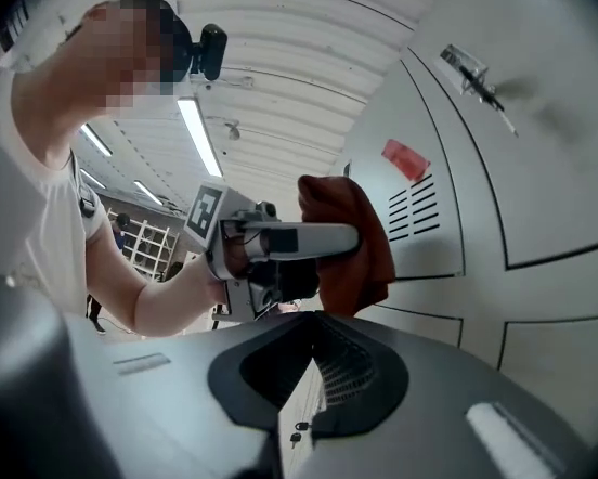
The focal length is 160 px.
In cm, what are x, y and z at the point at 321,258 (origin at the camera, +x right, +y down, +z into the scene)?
(2.0, 1.7, 14.5)

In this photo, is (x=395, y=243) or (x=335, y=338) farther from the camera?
(x=395, y=243)

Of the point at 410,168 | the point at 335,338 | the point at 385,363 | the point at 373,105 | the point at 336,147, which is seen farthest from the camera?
the point at 336,147

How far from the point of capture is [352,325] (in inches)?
3.34

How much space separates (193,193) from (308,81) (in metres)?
3.91

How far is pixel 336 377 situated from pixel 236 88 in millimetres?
1985

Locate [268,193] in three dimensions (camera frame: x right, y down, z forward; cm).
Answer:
(-61.7, -90.4, 315.0)

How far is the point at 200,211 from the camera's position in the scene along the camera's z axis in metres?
0.17

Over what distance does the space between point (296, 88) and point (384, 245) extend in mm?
1665

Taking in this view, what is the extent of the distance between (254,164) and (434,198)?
2623mm

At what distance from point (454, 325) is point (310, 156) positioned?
2.19 m

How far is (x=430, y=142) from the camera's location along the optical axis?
0.441 feet

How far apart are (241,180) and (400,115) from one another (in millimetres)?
3088

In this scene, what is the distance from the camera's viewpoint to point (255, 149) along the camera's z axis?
2.02m

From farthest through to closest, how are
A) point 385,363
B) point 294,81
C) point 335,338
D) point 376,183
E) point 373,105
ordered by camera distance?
1. point 294,81
2. point 373,105
3. point 376,183
4. point 335,338
5. point 385,363

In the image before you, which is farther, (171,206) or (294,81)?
(171,206)

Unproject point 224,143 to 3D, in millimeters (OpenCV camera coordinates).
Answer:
(-1053, -1314, 1992)

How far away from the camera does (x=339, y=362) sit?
7.8 centimetres

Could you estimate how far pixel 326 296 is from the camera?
5.38 inches

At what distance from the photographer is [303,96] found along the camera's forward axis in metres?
1.19

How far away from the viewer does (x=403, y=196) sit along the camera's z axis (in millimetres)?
175

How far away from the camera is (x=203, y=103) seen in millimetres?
1368

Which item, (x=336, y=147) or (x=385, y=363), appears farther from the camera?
(x=336, y=147)
